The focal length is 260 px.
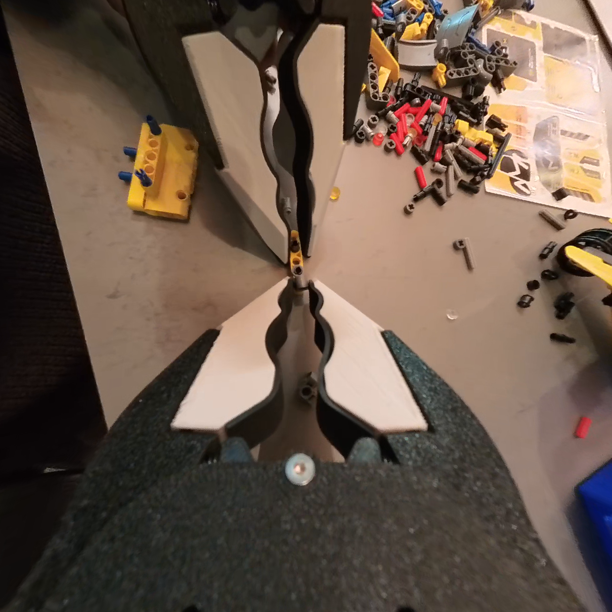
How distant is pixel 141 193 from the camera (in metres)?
0.148

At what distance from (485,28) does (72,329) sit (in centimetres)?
40.4

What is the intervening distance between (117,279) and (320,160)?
130 mm

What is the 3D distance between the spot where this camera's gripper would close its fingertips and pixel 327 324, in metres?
0.057

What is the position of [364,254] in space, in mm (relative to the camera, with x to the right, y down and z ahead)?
(40, -35, 177)

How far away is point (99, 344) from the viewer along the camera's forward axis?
5.54 inches

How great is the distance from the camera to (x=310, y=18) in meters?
0.102

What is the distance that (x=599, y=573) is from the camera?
0.572 ft

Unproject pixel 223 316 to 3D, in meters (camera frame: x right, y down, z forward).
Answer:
(-0.050, 0.007, 0.155)

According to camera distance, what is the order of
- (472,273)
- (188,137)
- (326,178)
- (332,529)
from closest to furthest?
(332,529) → (326,178) → (188,137) → (472,273)

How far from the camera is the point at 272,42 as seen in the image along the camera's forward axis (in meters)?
0.118

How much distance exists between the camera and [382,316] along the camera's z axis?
17.3 cm

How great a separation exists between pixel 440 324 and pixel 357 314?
105mm

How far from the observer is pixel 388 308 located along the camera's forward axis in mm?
175

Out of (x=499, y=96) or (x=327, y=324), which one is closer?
(x=327, y=324)

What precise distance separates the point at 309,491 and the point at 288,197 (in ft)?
0.529

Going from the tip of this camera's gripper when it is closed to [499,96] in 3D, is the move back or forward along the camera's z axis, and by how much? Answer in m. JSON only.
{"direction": "forward", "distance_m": 0.066}

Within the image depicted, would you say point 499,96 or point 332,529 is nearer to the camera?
point 332,529

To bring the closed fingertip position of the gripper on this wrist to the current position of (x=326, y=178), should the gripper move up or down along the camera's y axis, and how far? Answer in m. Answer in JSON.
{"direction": "up", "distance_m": 0.053}

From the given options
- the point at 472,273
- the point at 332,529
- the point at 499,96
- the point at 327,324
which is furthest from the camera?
the point at 499,96

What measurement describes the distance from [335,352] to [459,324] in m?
0.138

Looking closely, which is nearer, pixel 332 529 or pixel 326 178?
pixel 332 529

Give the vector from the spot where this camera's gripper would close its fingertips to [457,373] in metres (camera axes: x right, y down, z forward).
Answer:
(0.105, 0.061, 0.024)

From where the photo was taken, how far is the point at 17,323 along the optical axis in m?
0.138

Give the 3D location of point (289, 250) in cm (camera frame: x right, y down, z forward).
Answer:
(-1.0, -3.4, 15.8)

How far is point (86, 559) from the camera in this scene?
41 mm

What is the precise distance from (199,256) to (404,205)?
0.148 meters
